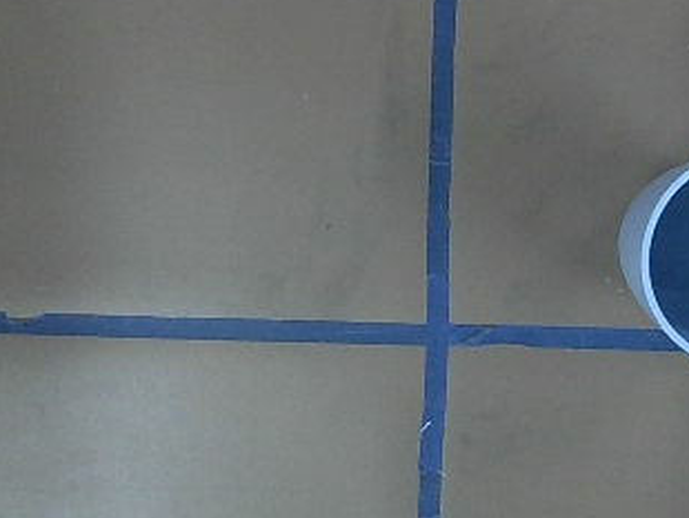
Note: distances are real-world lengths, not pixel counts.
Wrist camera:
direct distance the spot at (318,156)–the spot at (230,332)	8.7 cm.
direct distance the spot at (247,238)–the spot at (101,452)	11.5 cm.
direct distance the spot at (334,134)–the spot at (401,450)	14.3 cm.
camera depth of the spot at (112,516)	47.7 cm.
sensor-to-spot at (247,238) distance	46.2 cm.
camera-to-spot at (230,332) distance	46.5 cm.
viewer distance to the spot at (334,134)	45.5 cm.
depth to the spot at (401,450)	46.4 cm.
